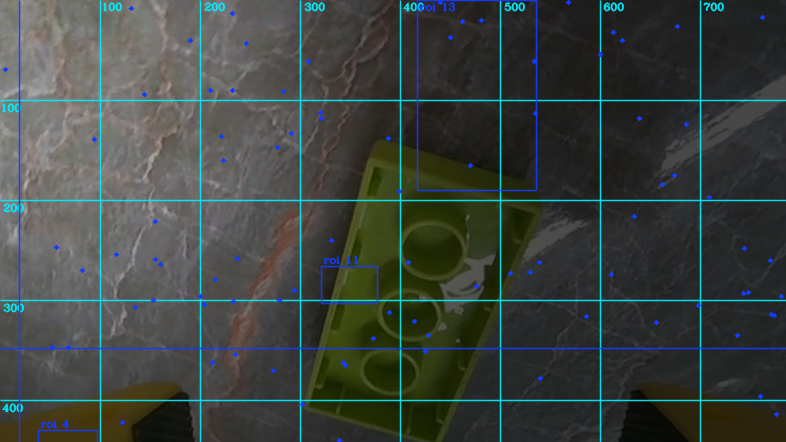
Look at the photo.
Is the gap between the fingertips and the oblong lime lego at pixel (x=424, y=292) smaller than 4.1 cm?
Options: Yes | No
Yes

